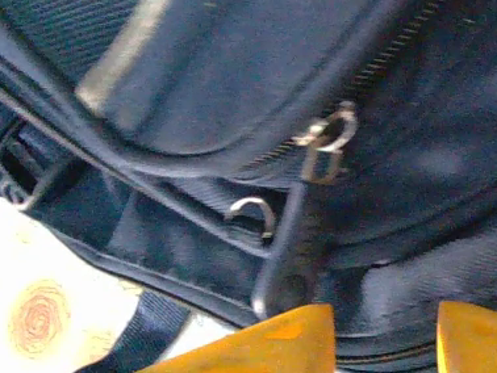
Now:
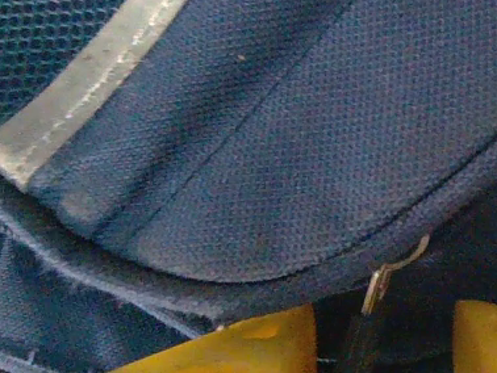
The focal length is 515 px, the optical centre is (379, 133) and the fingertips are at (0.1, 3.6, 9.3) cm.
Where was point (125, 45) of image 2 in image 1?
[148, 13]
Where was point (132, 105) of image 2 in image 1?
[152, 50]
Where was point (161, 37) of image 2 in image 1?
[168, 3]
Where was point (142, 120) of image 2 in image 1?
[158, 57]
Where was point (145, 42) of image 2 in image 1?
[159, 9]
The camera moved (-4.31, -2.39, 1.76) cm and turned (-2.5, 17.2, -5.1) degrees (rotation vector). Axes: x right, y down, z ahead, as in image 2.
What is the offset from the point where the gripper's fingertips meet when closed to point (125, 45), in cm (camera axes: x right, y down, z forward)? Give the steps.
Same point in image 1: (148, 13)
Lens distortion: small
Without the rotation = (148, 13) rotated by (2.5, -17.2, 5.1) degrees = (-63, -72)
Shift in x = -63 − 125 = -188 px
Pixels from centre = -63 − 379 = -442 px
Depth = (focal length × move right − pixels from centre × move ahead) / shift = (515 × (-4.31) − (-442) × 1.76) / (-188) = (-2219.65 − (-777.92)) / (-188) = -1441.73 / (-188) = 7.7 cm
Right of the camera = (x − centre x) × depth / focal length = (125 − 379) × 7.7 / 515 = -3.8 cm
Down from the camera = (y − centre y) × depth / focal length = (45 − 133) × 7.7 / 515 = -1.3 cm
Offset = (right, down, depth) − fingertips = (-3.8, -1.3, 7.7) − (0.1, 3.6, 9.3) = (-3.9, -4.9, -1.6) cm
Between the fingers? no
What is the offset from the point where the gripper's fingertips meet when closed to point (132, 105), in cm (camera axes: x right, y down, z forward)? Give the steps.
Same point in image 1: (152, 50)
Lens distortion: small
Without the rotation = (152, 50) rotated by (2.5, -17.2, 5.1) degrees = (-60, -26)
Shift in x = -60 − 132 = -192 px
Pixels from centre = -60 − 379 = -439 px
Depth = (focal length × move right − pixels from centre × move ahead) / shift = (515 × (-4.31) − (-439) × 1.76) / (-192) = (-2219.65 − (-772.64)) / (-192) = -1447.01 / (-192) = 7.5 cm
Right of the camera = (x − centre x) × depth / focal length = (132 − 379) × 7.5 / 515 = -3.6 cm
Down from the camera = (y − centre y) × depth / focal length = (105 − 133) × 7.5 / 515 = -0.4 cm
Offset = (right, down, depth) − fingertips = (-3.6, -0.4, 7.5) − (0.1, 3.6, 9.3) = (-3.7, -4.0, -1.8) cm
Between the fingers? no
